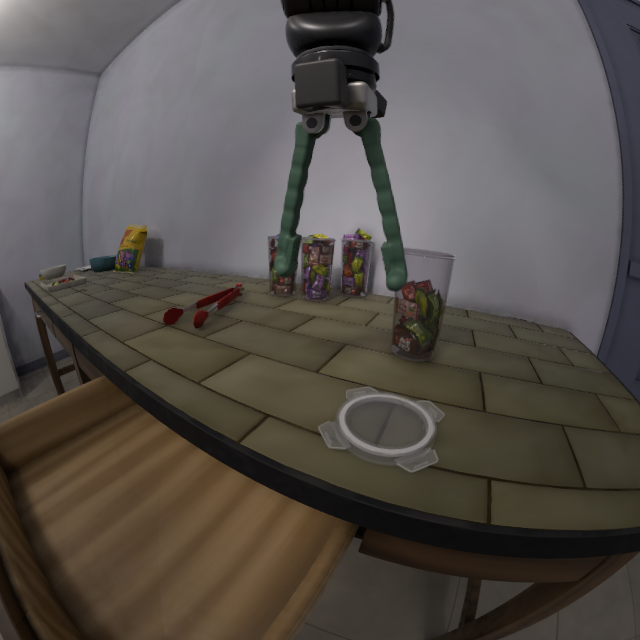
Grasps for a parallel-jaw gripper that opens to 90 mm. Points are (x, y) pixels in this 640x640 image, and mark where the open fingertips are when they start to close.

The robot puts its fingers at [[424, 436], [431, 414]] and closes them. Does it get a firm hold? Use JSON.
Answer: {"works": false, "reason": "finger_hits_object"}

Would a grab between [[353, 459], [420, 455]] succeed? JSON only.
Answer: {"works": false, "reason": "finger_hits_object"}

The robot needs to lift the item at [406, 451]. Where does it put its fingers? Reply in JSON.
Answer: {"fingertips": [[410, 432], [443, 437]]}

